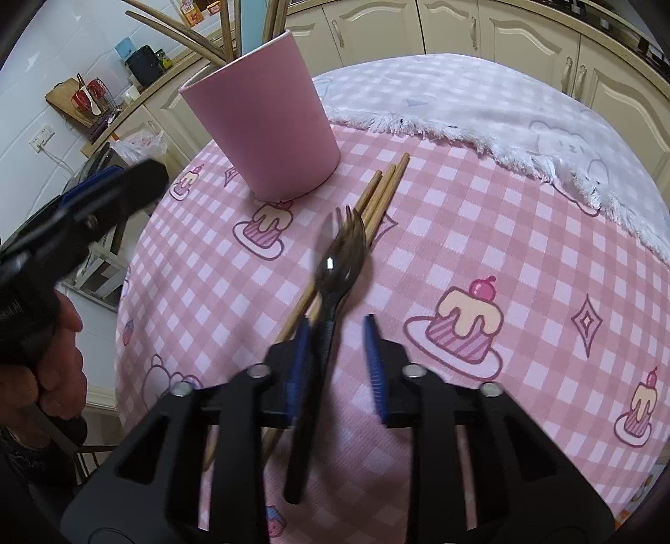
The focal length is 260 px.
### Which one is more in the foreground, the surface at (429, 200) or the surface at (333, 478)?
The surface at (333, 478)

### Estimate how far from the lens the surface at (277, 41) is.
101 mm

### How much further away from here is the surface at (135, 218) than the surface at (504, 128)?
630 mm

### Less than 110 mm from the camera: is that where the surface at (166, 383) is?
No

